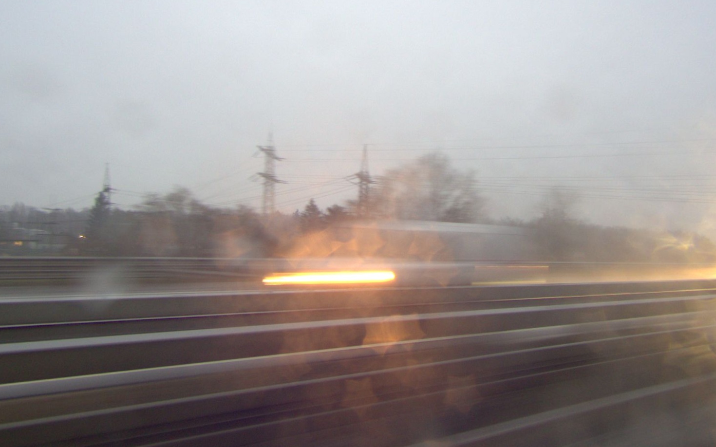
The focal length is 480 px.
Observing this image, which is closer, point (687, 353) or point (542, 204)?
point (687, 353)

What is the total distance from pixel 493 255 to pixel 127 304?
7.69 m

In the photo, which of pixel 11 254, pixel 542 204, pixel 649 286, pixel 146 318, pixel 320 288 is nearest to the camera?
pixel 146 318

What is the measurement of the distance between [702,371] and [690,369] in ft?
0.74

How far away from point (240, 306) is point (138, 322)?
32.6 inches

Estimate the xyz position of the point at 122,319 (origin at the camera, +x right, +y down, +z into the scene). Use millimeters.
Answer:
(-1821, 713, 3621)

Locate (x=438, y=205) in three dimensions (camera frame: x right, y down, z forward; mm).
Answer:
(7575, -1589, 46053)

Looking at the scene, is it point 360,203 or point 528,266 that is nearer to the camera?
point 528,266

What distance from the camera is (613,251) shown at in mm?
37273

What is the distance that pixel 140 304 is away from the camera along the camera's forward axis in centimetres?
357

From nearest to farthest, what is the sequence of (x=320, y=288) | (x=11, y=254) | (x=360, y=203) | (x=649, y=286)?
(x=320, y=288) → (x=649, y=286) → (x=11, y=254) → (x=360, y=203)

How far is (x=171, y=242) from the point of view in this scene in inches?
740

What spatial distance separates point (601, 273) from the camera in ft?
22.8

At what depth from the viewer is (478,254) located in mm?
9642

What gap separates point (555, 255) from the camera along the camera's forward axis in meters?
10.8

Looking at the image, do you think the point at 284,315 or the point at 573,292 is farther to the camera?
the point at 573,292

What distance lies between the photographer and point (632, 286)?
7.22m

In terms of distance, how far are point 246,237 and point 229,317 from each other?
17.4 metres

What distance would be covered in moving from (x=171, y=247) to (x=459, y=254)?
1323cm

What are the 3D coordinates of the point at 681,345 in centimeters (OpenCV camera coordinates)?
(326, 119, 493)

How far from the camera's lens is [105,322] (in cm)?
348

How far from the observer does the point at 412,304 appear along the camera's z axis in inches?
215

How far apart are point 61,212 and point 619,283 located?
1782 cm
